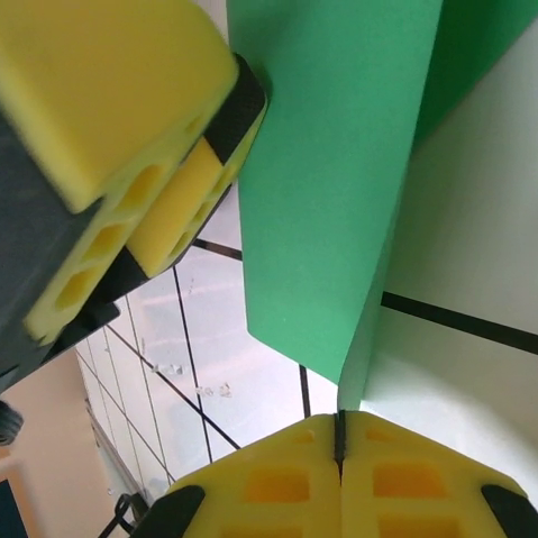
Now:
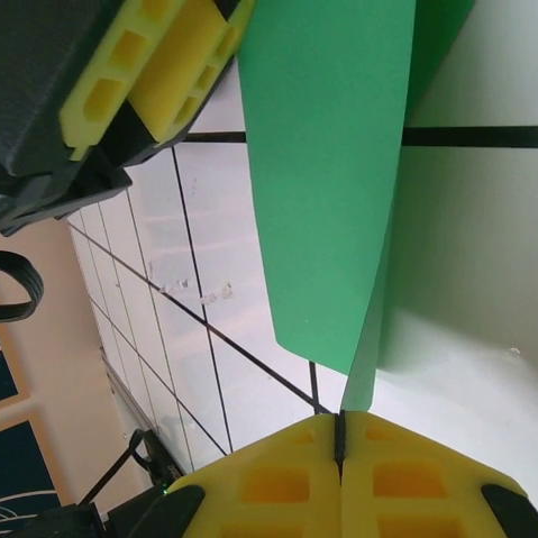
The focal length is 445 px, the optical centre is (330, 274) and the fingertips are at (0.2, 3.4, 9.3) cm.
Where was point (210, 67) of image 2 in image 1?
[207, 202]
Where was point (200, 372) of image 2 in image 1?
[193, 454]
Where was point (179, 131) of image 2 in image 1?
[173, 261]
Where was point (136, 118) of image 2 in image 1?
[132, 260]
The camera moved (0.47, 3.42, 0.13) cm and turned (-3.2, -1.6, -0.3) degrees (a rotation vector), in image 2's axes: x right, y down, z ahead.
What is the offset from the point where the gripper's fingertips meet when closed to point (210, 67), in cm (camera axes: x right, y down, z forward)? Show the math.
In image 1: (207, 202)
Lens distortion: small
With the camera's turn undone = (207, 202) rotated by (3.2, 1.6, 0.3) degrees = (219, 176)
Shift in y = 176 − 67 = 109 px
Pixels from centre = 176 − 274 = -98 px
Depth = (focal length × move down − pixels from centre × move ahead) / shift = (445 × 3.42 − (-98) × 0.13) / 109 = (1521.9 − (-12.74)) / 109 = 1534.64 / 109 = 14.1 cm
Right of the camera = (x − centre x) × depth / focal length = (210 − 330) × 14.1 / 445 = -3.8 cm
Down from the camera = (y − centre y) × depth / focal length = (67 − 274) × 14.1 / 445 = -6.6 cm
Offset = (right, down, depth) − fingertips = (-3.8, -6.6, 14.1) − (0.2, 3.4, 9.3) = (-4.0, -10.0, 4.8) cm
Between the fingers? no
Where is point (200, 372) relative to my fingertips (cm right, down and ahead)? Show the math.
In image 1: (193, 454)
Lens distortion: small
With the camera's turn undone = (193, 454) rotated by (3.2, 1.6, 0.3) degrees = (208, 424)
Shift in y = 424 − 372 = 52 px
Pixels from centre = 424 − 274 = 150 px
Depth = (focal length × move down − pixels from centre × move ahead) / shift = (445 × 3.42 − 150 × 0.13) / 52 = (1521.9 − 19.5) / 52 = 1502.4 / 52 = 28.9 cm
Right of the camera = (x − centre x) × depth / focal length = (200 − 330) × 28.9 / 445 = -8.4 cm
Down from the camera = (y − centre y) × depth / focal length = (372 − 274) × 28.9 / 445 = 6.4 cm
Offset = (right, down, depth) − fingertips = (-8.4, 6.4, 28.9) − (0.2, 3.4, 9.3) = (-8.6, 3.0, 19.6) cm
Between the fingers? no
